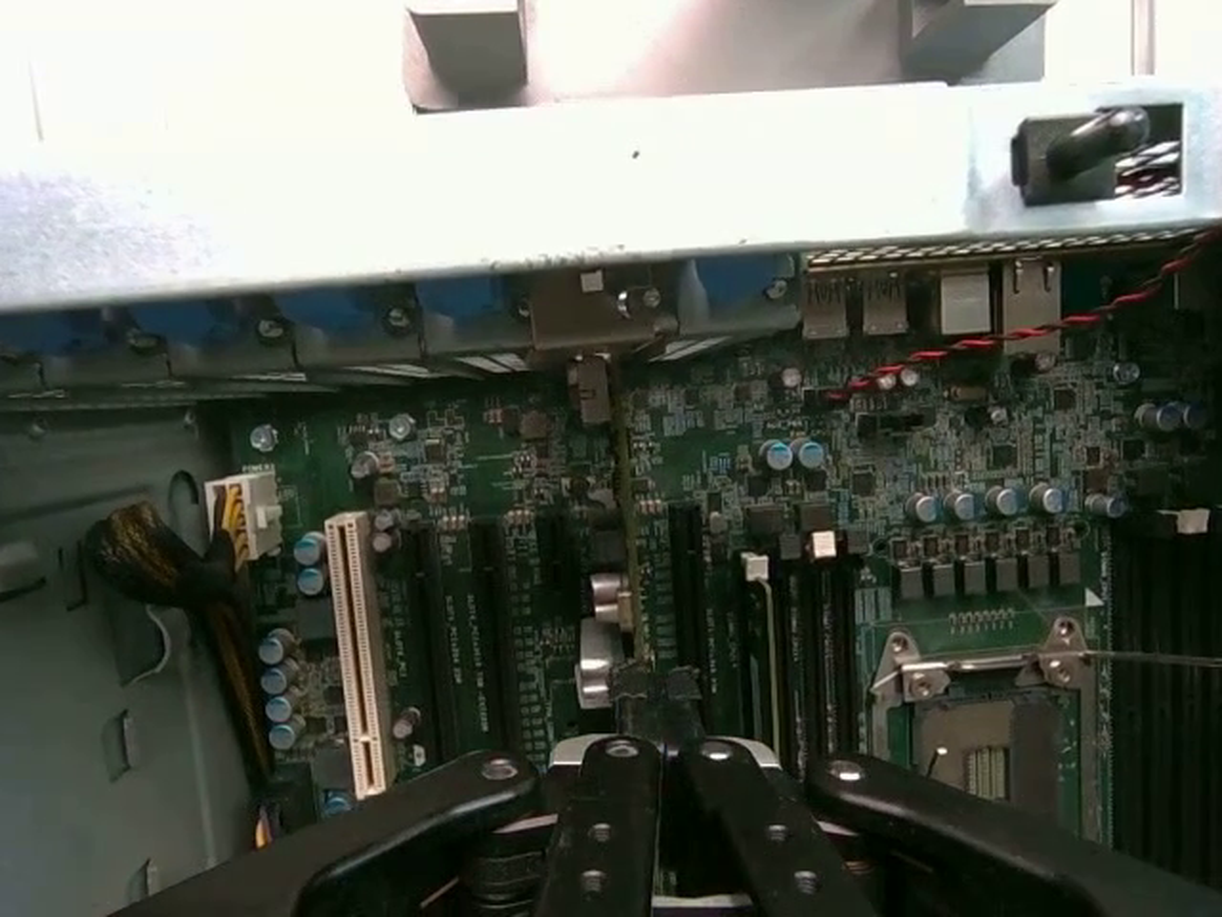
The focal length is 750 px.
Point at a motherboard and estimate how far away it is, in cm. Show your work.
Pixel: (867, 553)
Edge pixels: (254, 600), (1112, 546)
Apparent size = √((1112 - 254)² + (600 - 546)²) = 860 px
Physical size ≈ 27.5 cm
Depth = focal length · physical size / apparent size = 750 · 27.5 / 860 = 24.0 cm
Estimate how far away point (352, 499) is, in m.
0.23
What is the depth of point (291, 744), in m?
0.23
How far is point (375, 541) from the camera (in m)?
0.22
